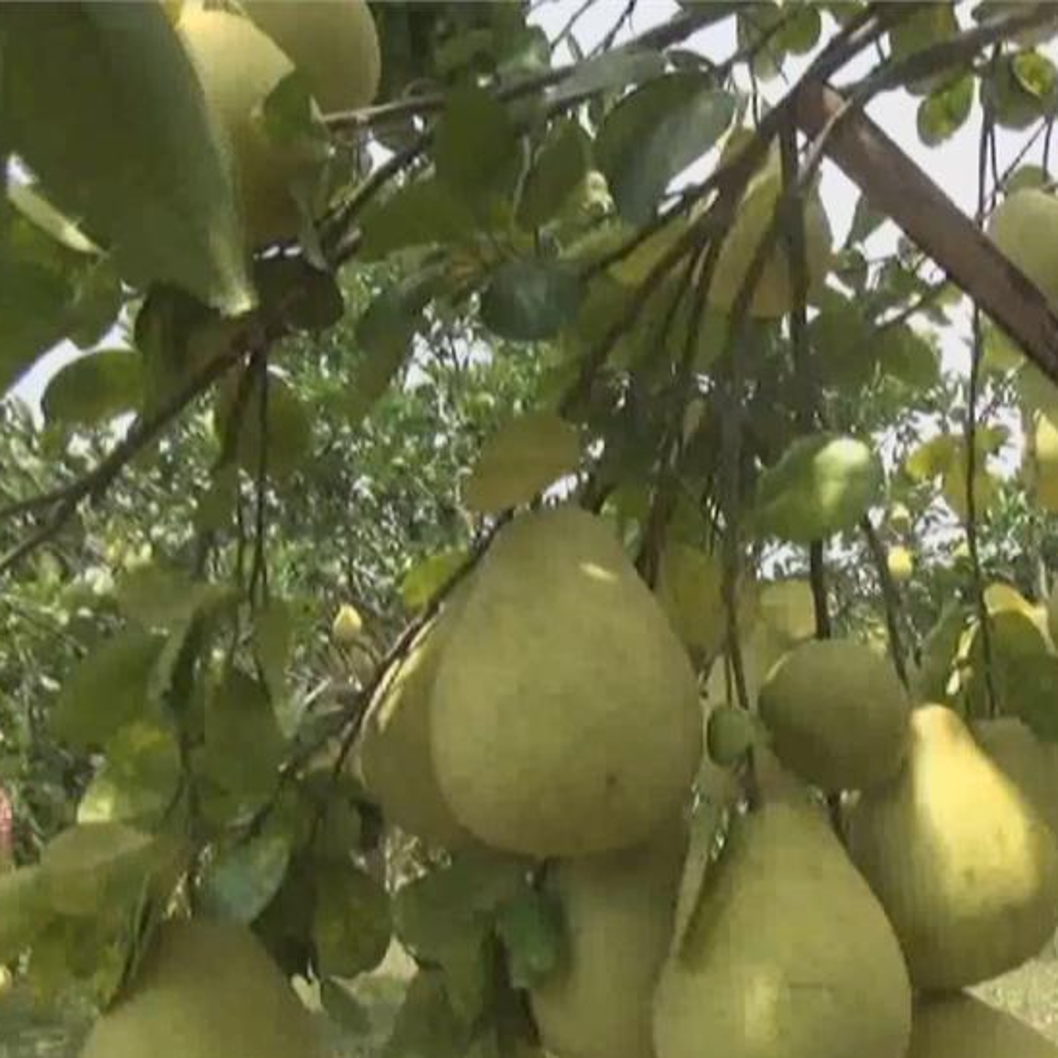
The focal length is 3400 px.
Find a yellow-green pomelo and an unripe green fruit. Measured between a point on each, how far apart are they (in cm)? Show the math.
Yellow-green pomelo: pixel (560, 697), depth ≈ 198.5 cm
Unripe green fruit: pixel (203, 1030), depth ≈ 203.1 cm
Gap in the image plane ≈ 29.6 cm
Depth gap = 203.1 - 198.5 = 4.6 cm
Straight-line distance = sqrt(gap in the image plane^2 + depth gap^2) = sqrt(29.6^2 + 4.6^2) = 30.0 cm
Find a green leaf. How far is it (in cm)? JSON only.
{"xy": [657, 139], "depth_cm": 221.5}
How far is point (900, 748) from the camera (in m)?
2.149
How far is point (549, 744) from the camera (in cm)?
196.1
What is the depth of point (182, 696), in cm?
217.1
